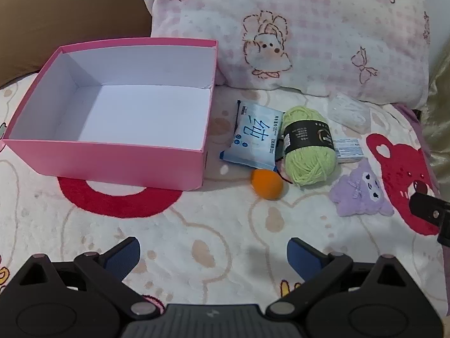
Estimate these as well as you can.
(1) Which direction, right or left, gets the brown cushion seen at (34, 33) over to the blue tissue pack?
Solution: right
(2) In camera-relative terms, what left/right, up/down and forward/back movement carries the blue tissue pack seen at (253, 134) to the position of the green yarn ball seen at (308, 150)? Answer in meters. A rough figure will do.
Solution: 0.07 metres right, then 0.03 metres down, then 0.05 metres back
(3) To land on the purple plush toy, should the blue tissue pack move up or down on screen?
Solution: down
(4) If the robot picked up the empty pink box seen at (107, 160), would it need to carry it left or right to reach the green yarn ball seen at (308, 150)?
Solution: right
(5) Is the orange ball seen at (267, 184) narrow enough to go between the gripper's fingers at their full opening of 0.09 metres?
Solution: yes
